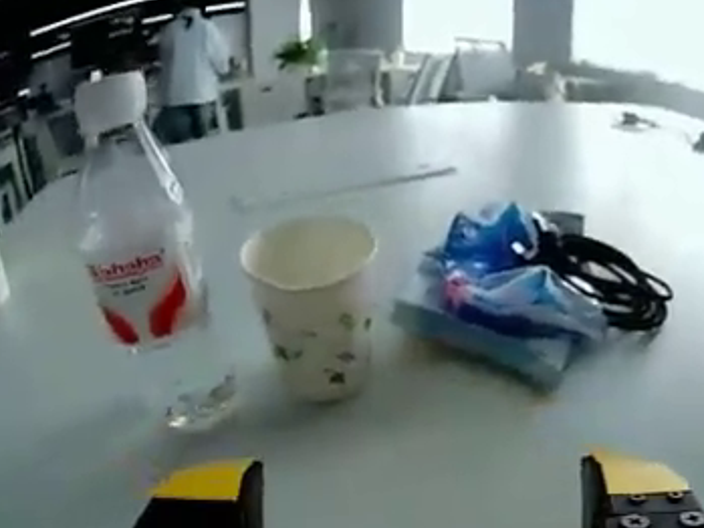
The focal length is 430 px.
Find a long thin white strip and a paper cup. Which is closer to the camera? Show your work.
Long thin white strip: at (339, 186), depth ≈ 52.6 cm
Paper cup: at (309, 305), depth ≈ 17.8 cm
Comparison: 17.8 < 52.6
Closer to the camera: paper cup
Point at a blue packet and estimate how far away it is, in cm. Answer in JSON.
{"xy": [499, 291], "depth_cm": 24.3}
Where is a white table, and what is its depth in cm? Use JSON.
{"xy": [390, 454], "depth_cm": 19.5}
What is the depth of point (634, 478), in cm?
8.6
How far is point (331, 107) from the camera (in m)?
3.059
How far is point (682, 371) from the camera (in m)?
0.234
